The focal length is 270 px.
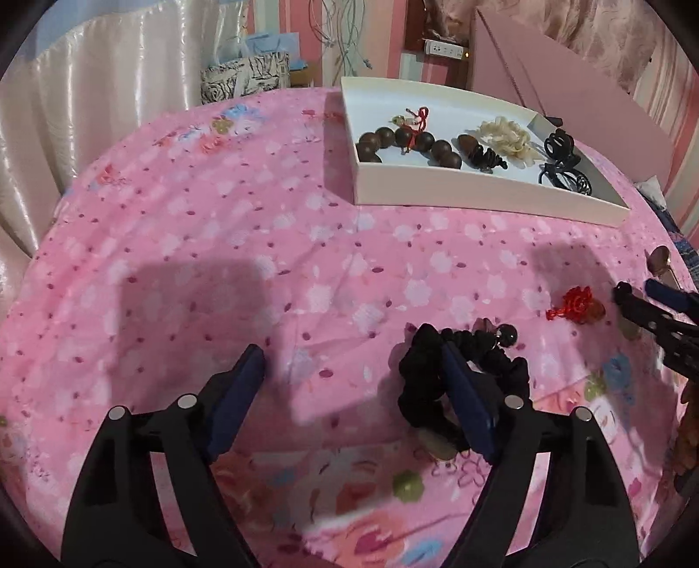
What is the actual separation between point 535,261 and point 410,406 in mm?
138

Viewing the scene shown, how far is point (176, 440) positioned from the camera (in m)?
0.052

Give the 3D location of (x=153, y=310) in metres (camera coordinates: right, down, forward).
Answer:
(-0.111, 0.018, 0.122)

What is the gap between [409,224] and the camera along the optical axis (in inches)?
6.71

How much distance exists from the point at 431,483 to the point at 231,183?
0.751 ft

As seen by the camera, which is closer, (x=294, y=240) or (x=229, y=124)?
(x=294, y=240)

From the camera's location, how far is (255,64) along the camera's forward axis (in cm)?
44.4

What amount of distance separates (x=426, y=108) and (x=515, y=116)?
0.684 ft

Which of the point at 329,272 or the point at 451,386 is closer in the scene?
the point at 451,386

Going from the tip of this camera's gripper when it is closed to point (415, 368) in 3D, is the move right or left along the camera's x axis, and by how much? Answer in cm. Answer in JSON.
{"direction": "right", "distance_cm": 2.8}

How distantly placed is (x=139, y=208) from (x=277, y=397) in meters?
0.185

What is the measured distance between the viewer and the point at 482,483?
0.271ft

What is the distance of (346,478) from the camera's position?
0.285ft

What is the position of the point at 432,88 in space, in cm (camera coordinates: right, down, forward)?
(11.5, -26.3, 29.3)

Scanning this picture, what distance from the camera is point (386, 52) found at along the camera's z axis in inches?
28.10

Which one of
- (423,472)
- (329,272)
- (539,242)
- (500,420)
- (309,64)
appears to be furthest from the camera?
(309,64)

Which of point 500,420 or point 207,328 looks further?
point 207,328

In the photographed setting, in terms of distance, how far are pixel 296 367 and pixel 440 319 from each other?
0.074m

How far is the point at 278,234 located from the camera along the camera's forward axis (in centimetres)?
15.9

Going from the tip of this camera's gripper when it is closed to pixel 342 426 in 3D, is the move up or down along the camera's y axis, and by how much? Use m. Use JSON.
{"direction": "down", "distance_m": 0.027}

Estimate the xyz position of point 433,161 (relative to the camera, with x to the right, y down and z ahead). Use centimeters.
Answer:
(7.4, -10.4, 21.5)

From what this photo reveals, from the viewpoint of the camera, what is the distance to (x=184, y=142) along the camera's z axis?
8.65 inches

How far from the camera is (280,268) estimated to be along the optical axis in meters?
0.145

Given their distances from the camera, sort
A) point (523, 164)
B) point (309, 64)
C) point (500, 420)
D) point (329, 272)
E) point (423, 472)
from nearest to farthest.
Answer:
point (500, 420) → point (423, 472) → point (329, 272) → point (523, 164) → point (309, 64)

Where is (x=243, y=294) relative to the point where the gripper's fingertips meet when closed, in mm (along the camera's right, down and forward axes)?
(-55, -26, 3)

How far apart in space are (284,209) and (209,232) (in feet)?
0.173

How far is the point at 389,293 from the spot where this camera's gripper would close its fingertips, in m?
0.035
